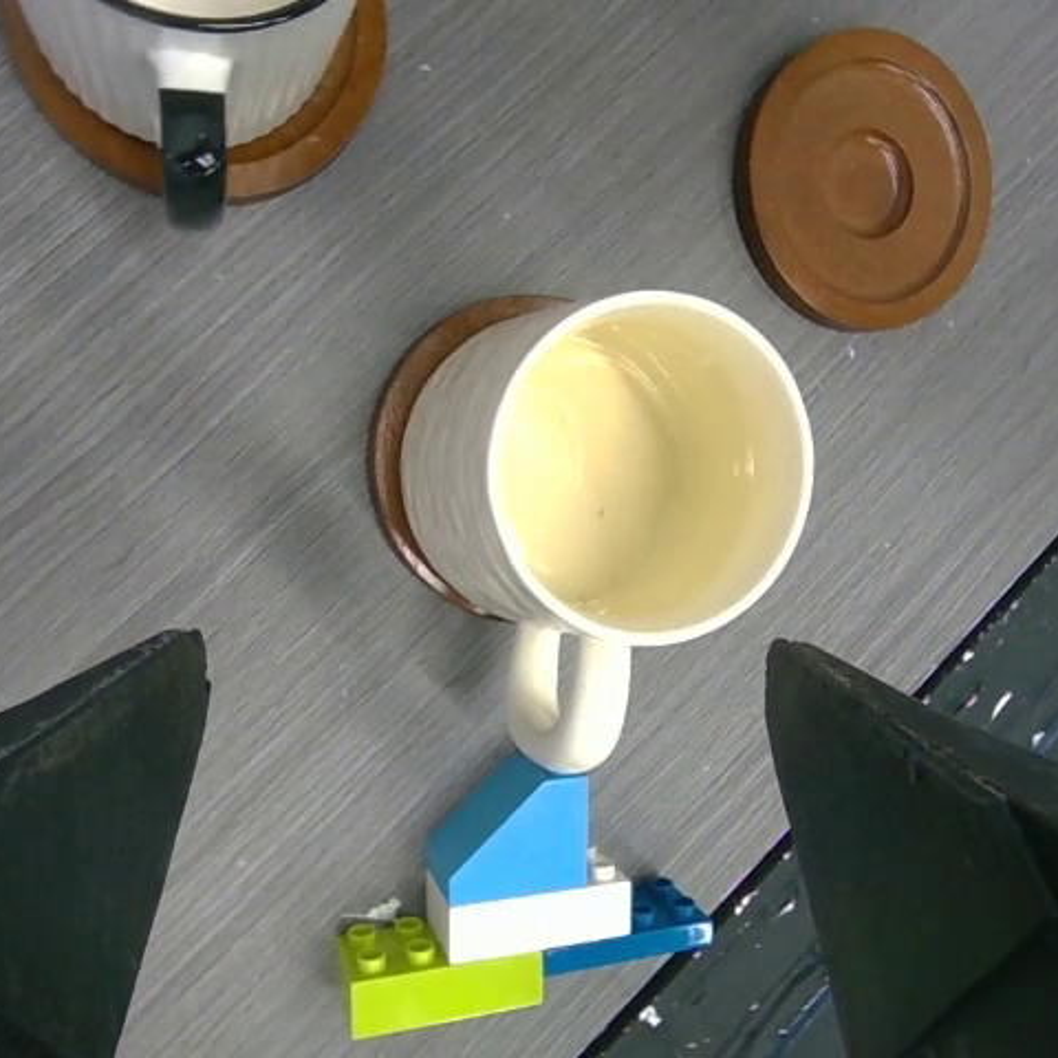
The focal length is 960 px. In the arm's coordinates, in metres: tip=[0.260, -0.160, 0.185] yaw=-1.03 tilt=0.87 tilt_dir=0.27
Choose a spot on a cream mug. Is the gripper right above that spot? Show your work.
Cream mug: pixel (605, 441)
Where the gripper would land: (330, 567)
Offset right in the picture: about 0.090 m
Offset up in the picture: about 0.041 m
Picture right, in the arm's axes = (cos(yaw), sin(yaw)) = (cos(-1.03), sin(-1.03)) = (0.515, -0.857)
Picture up, in the arm's axes = (-sin(yaw), cos(yaw)) = (0.857, 0.515)
Move = offset right * picture right + offset up * picture up = 0.090 * (0.515, -0.857) + 0.041 * (0.857, 0.515) = (0.081, -0.056) m
Goal = tip + move = (0.260, -0.160) + (0.081, -0.056) = (0.341, -0.216) m
Distance to move = sqrt(0.081^2 + (-0.056)^2) = 0.098 m
Lined up (within 0.02 m)? 0.098 >= 0.02, so no
